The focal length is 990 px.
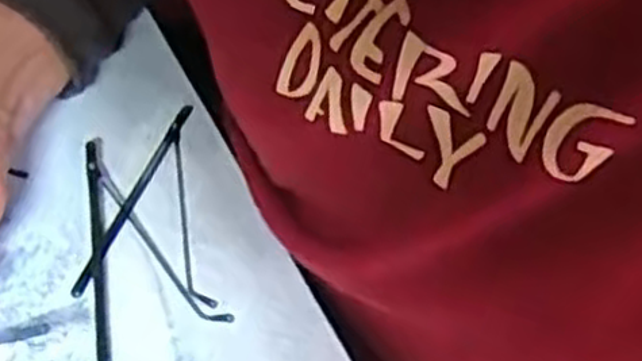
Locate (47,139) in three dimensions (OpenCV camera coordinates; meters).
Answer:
(-0.114, -0.017, 0.410)

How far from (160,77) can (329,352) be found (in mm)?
151

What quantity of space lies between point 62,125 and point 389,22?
0.20 metres

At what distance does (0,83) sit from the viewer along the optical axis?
1.175ft

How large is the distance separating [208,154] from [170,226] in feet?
0.13

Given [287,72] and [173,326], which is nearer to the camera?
[287,72]

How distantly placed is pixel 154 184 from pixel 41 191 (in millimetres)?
45

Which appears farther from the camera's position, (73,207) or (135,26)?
(135,26)

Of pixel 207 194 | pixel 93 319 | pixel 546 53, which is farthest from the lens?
pixel 207 194

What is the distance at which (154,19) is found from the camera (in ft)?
1.49

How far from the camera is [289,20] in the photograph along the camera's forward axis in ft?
0.96

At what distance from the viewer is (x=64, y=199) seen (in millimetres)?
395

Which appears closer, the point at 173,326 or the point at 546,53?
the point at 546,53

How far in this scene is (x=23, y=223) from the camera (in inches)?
15.21

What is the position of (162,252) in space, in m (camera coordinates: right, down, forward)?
(-0.062, 0.028, 0.385)

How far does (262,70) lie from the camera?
0.30 meters

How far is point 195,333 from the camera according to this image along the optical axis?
0.37 metres

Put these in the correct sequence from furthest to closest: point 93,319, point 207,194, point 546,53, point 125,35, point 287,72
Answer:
1. point 125,35
2. point 207,194
3. point 93,319
4. point 287,72
5. point 546,53

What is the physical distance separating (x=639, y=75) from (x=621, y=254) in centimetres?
4.9

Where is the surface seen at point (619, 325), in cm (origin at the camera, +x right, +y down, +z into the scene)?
(7.7, 3.7, 25.6)

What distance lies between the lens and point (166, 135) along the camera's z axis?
0.42m

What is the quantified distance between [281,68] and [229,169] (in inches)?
4.82

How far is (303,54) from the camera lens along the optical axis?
0.29 meters
